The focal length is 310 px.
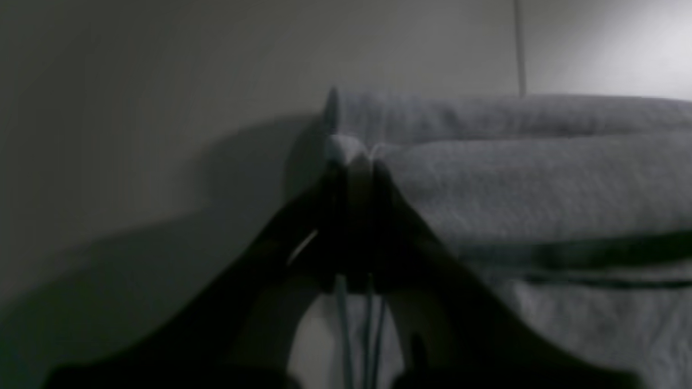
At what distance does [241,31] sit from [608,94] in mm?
205

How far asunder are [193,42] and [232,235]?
9.3 cm

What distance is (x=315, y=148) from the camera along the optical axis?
0.502ft

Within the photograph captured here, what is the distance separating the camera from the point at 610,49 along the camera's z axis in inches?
6.97

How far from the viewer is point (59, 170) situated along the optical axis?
137 mm

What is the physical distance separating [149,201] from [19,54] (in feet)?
0.28

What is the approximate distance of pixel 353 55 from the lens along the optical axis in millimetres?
158

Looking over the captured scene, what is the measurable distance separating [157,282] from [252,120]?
85 mm

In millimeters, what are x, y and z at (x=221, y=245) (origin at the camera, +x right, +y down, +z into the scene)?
(-57, 23, 144)

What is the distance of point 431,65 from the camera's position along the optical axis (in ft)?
0.53

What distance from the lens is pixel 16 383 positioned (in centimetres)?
12.6

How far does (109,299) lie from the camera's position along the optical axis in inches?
5.34

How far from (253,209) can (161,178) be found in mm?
43

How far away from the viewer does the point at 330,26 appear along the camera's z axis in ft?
0.52

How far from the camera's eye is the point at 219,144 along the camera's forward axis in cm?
14.8

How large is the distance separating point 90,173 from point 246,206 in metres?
0.07

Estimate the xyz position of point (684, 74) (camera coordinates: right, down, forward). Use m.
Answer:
(0.212, -0.076, 0.186)

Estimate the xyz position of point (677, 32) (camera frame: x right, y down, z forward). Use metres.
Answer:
(0.210, -0.103, 0.188)
